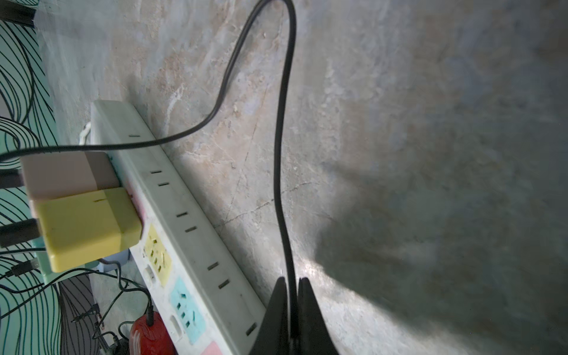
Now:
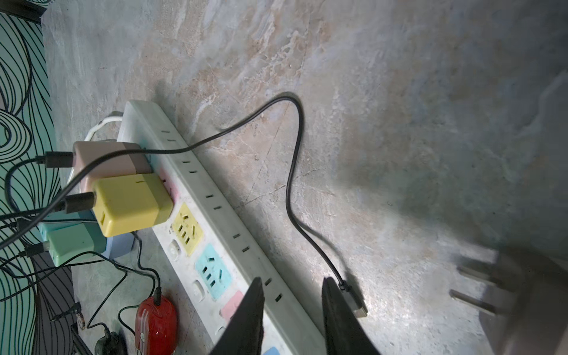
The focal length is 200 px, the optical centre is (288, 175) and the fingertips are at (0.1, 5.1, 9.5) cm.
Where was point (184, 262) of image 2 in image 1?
[159, 292]
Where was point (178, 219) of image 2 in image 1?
[148, 242]
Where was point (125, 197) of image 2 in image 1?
[76, 223]
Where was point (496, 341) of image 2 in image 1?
out of view
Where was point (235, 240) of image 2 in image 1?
[210, 272]
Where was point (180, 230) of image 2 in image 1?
[151, 255]
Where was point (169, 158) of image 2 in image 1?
[134, 169]
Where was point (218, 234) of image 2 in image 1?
[187, 267]
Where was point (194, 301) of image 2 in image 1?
[173, 339]
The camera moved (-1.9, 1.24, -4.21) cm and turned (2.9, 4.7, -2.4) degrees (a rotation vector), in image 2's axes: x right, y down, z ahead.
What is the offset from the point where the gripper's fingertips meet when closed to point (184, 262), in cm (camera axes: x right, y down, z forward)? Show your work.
Match in image 1: (159, 292)
Lens distortion: small
With the camera's turn undone = (159, 292) rotated by (-2.9, -4.7, 2.4) degrees = (124, 307)
Parallax in x = 124 - 184 = -60 px
Pixels from centre = 124 - 288 = -164 px
Depth = (focal length * move right - pixels from centre * move ahead) / parallax = (200 * (-1.9) - (-164) * (-4.21)) / (-60) = (-380 - 690.44) / (-60) = -1070.44 / (-60) = 17.8 cm
Right of the camera: about -9.3 cm
Down from the camera: about 7.3 cm
Offset = (right, down, depth) - fingertips = (-9.3, 7.3, 17.8) - (0.1, 5.1, 9.5) = (-9.4, 2.2, 8.3) cm
Would closing now pinch that exact spot? no
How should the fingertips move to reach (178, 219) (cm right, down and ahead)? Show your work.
Match in image 1: (148, 242)
Lens distortion: small
With the camera's turn undone = (148, 242) rotated by (-2.9, -4.7, 2.4) degrees = (116, 251)
Parallax in x = 116 - 178 = -62 px
Pixels from centre = 116 - 288 = -172 px
Depth = (focal length * move right - pixels from centre * move ahead) / parallax = (200 * (-1.9) - (-172) * (-4.21)) / (-62) = (-380 - 724.12) / (-62) = -1104.12 / (-62) = 17.8 cm
Right of the camera: about -9.9 cm
Down from the camera: about 3.7 cm
Offset = (right, down, depth) - fingertips = (-9.9, 3.7, 17.8) - (0.1, 5.1, 9.5) = (-10.0, -1.4, 8.3) cm
Would closing now pinch that exact spot? no
